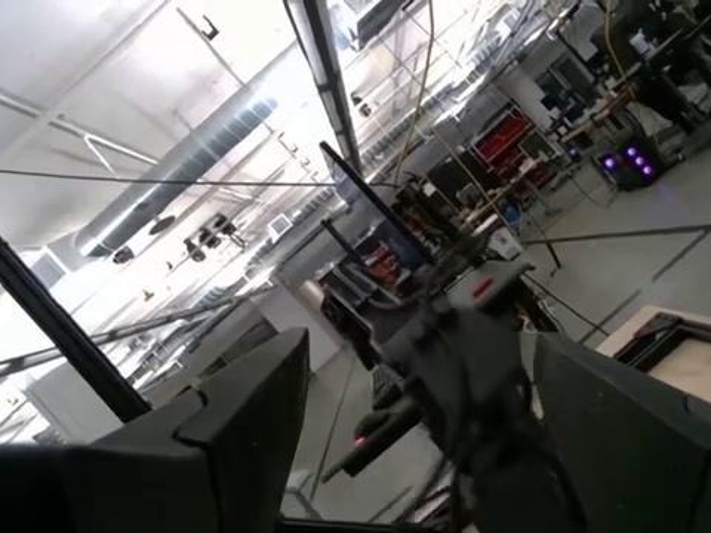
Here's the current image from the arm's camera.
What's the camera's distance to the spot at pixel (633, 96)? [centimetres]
about 451 cm
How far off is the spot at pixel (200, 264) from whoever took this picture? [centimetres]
about 519 cm
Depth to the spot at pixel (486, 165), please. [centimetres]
about 519 cm
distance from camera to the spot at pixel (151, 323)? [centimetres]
about 499 cm
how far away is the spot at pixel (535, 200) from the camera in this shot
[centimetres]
about 548 cm
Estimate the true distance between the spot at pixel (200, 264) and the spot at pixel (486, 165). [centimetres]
about 325 cm
